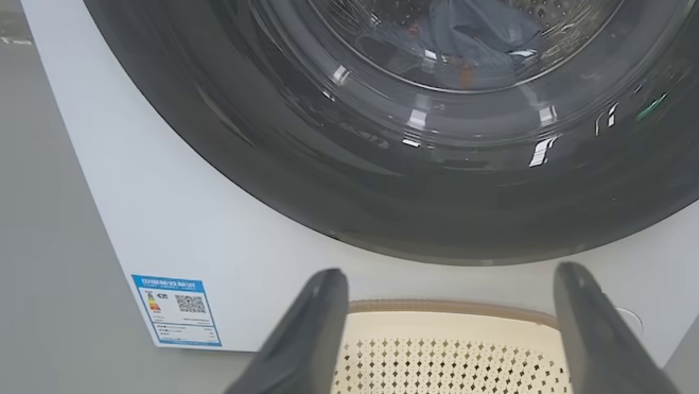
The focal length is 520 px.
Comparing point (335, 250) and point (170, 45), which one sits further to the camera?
point (335, 250)

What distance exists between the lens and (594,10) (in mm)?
360

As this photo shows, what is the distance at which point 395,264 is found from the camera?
48.3 centimetres

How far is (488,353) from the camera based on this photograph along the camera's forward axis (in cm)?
50.5

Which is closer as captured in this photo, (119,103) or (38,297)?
(119,103)

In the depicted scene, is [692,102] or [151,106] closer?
[692,102]

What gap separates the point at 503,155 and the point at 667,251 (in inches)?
7.92

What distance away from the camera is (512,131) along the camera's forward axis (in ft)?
1.30

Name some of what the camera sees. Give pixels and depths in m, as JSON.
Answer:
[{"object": "door", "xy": [210, 137], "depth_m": 0.382}, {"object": "basket", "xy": [444, 369], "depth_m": 0.525}]

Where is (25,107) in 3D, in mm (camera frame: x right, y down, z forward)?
(-504, -142, 932)

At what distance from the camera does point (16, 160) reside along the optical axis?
851mm

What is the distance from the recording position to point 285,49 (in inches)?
14.92

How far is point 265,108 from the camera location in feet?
1.22

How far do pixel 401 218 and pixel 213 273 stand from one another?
0.680 feet

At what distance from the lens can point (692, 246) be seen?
0.42m

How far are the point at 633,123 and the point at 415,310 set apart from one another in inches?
10.34

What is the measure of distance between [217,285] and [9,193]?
1.482 ft

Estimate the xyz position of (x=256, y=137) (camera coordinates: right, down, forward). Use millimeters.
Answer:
(-62, -41, 379)
